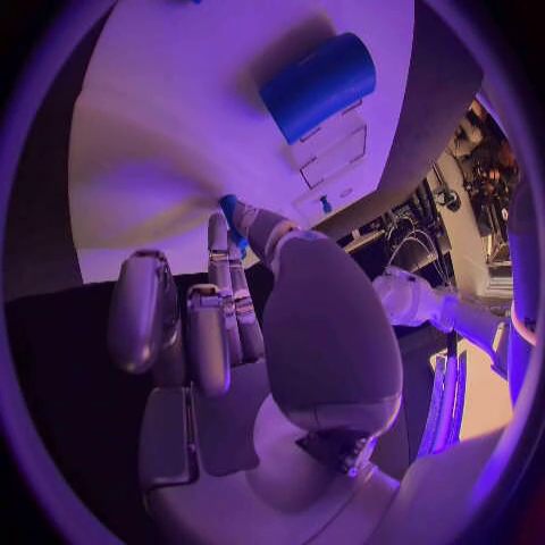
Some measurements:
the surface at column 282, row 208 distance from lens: 205 mm
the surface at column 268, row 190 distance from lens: 160 mm
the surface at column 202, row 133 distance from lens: 76 mm
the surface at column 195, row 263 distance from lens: 248 mm
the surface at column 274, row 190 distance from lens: 163 mm
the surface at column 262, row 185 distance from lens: 149 mm
